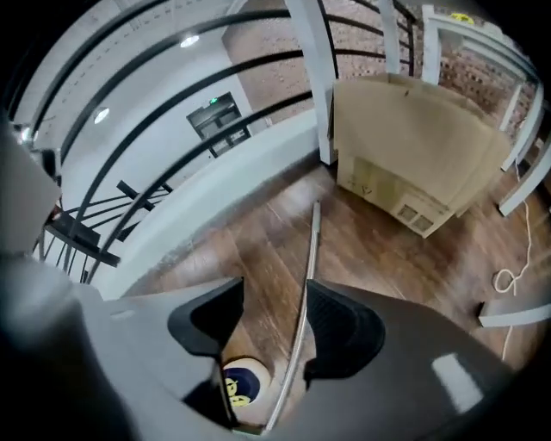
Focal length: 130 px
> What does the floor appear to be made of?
The floor appears to be made of wood.
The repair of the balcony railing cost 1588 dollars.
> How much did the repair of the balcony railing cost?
1588 dollars
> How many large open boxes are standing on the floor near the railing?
There is one large box on the floor.
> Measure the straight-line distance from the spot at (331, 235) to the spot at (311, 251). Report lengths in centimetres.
The spot at (311, 251) lies at a distance from the spot at (331, 235) of about 7 cm.
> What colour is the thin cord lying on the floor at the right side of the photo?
The thin cord is white.
